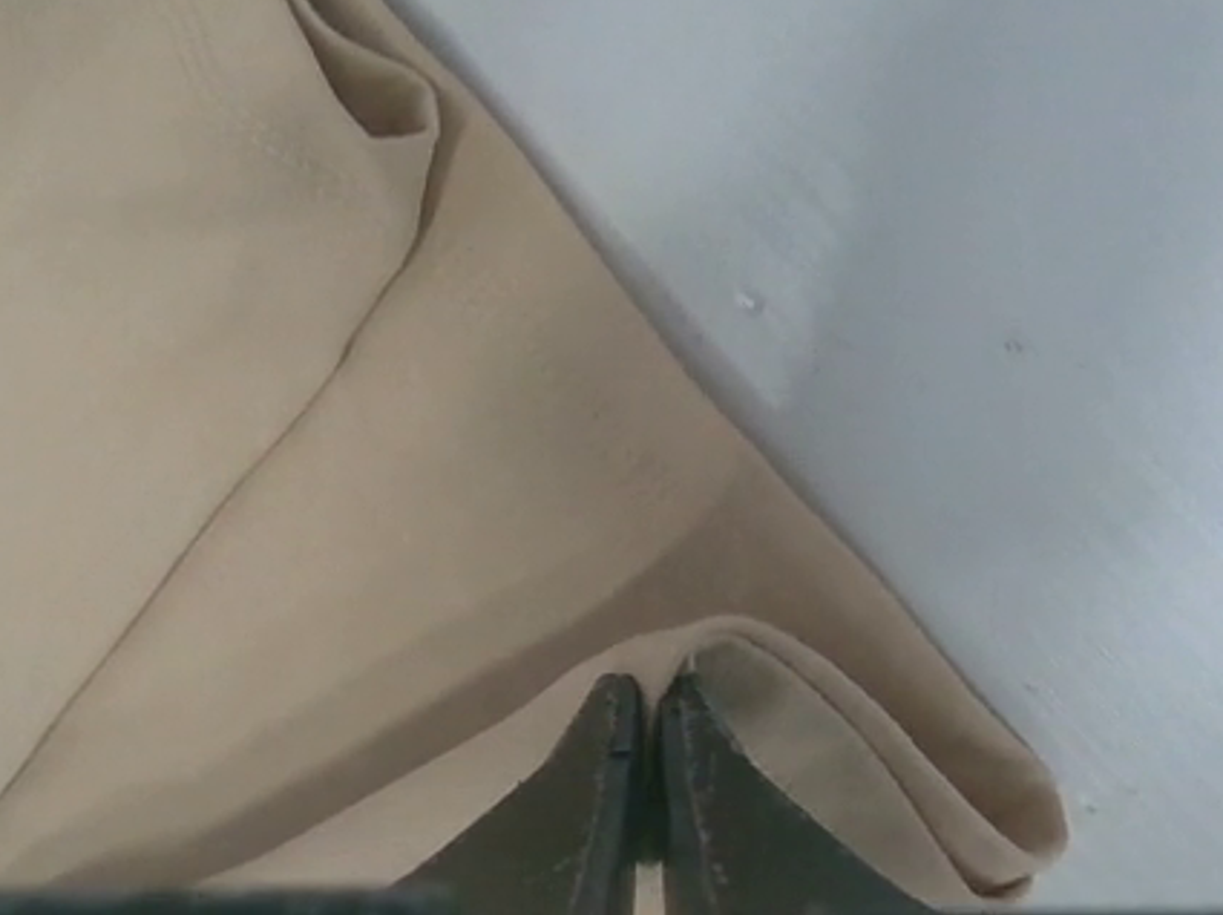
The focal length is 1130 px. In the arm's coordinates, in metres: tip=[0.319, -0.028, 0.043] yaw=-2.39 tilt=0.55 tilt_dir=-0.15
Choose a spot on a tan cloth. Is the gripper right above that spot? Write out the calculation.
Tan cloth: at (220, 464)
Spot straight below the gripper: (714, 612)
Error right in the image ≈ -0.094 m
Error up in the image ≈ 0.011 m
Image right, in the arm's axes = (cos(yaw), sin(yaw)) = (cos(-2.39), sin(-2.39)) = (-0.731, -0.683)
Image up, in the arm's axes = (-sin(yaw), cos(yaw)) = (0.683, -0.731)
Move = error right * image right + error up * image up = -0.094 * (-0.731, -0.683) + 0.011 * (0.683, -0.731) = (0.076, 0.056) m
Goal = tip + move = (0.319, -0.028) + (0.076, 0.056) = (0.395, 0.028) m
Distance to move = sqrt(0.076^2 + 0.056^2) = 0.094 m
Lined up (within 0.02 m)? 0.094 >= 0.02, so no
